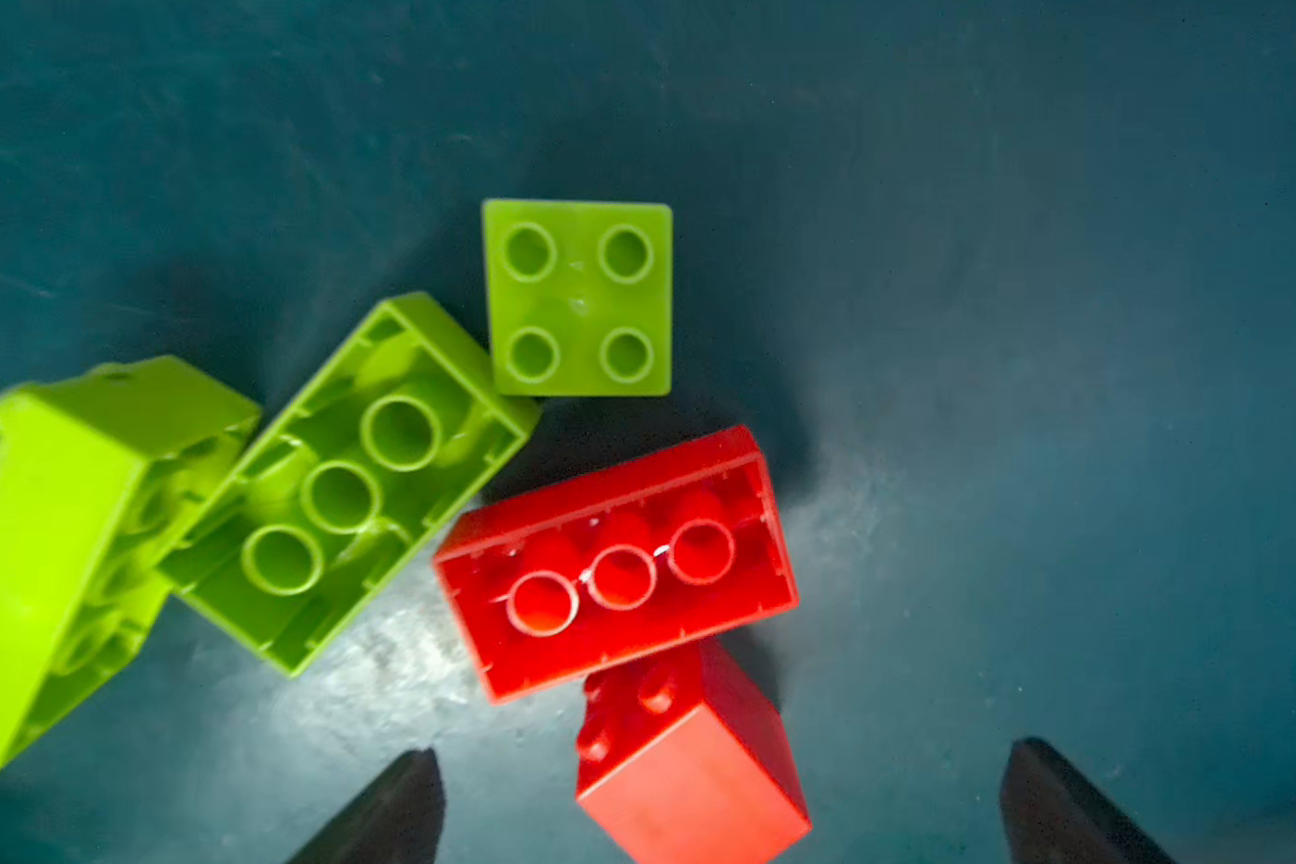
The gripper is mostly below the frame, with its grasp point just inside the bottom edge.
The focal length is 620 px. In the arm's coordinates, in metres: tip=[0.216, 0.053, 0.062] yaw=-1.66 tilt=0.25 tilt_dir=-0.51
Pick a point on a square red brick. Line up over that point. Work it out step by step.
Square red brick: at (694, 797)
Where the gripper would land: (708, 698)
Gap right in the image ≈ -0.003 m
Gap up in the image ≈ -0.020 m
Image right, in the arm's axes = (cos(yaw), sin(yaw)) = (cos(-1.66), sin(-1.66)) = (-0.089, -0.996)
Image up, in the arm's axes = (-sin(yaw), cos(yaw)) = (0.996, -0.089)
Move = gap right × image right + gap up × image up = -0.003 × (-0.089, -0.996) + (-0.020) × (0.996, -0.089) = (-0.020, 0.005) m
Target = tip + move = (0.216, 0.053) + (-0.020, 0.005) = (0.196, 0.058) m
Distance to move = √((-0.020)² + 0.005²) = 0.021 m
Already lined up (within 0.02 m)? 0.021 ≥ 0.02, so no
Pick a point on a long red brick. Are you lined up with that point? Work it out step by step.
Long red brick: at (614, 561)
Where the gripper would land: (708, 698)
Gap right in the image ≈ -0.018 m
Gap up in the image ≈ 0.023 m
Image right, in the arm's axes = (cos(yaw), sin(yaw)) = (cos(-1.66), sin(-1.66)) = (-0.089, -0.996)
Image up, in the arm's axes = (-sin(yaw), cos(yaw)) = (0.996, -0.089)
Move = gap right × image right + gap up × image up = -0.018 × (-0.089, -0.996) + 0.023 × (0.996, -0.089) = (0.025, 0.016) m
Target = tip + move = (0.216, 0.053) + (0.025, 0.016) = (0.241, 0.069) m
Distance to move = √(0.025² + 0.016²) = 0.030 m
Lined up (within 0.02 m)? 0.030 ≥ 0.02, so no
